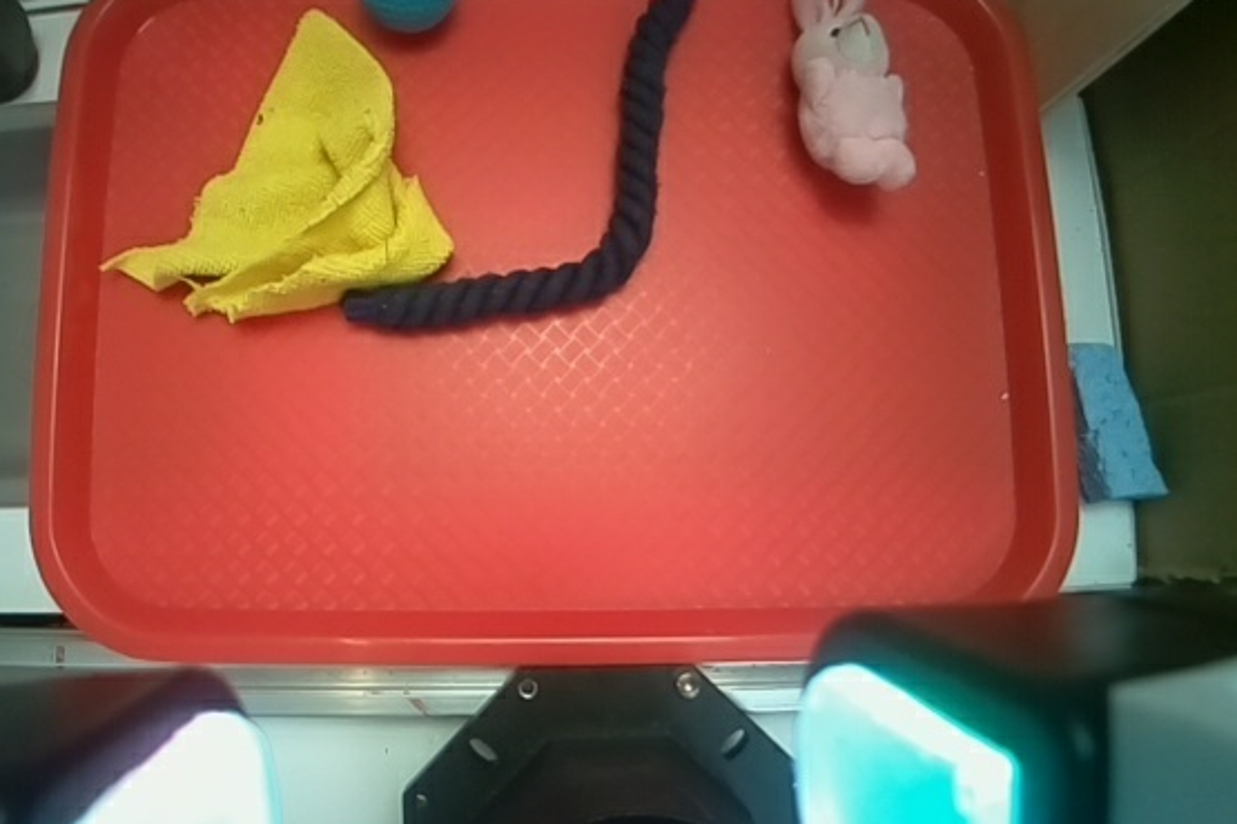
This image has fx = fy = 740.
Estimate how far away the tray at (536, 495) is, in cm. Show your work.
Actual size ≈ 41.2 cm
Edge pixels: (43, 295), (1057, 295)
Size in the image = 1057 - 43 = 1014 px
Depth = focal length * actual size / size in the image = 740 * 41.2 / 1014 = 30.1 cm
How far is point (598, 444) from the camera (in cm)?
29.4
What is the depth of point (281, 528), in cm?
28.9
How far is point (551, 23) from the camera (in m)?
0.308
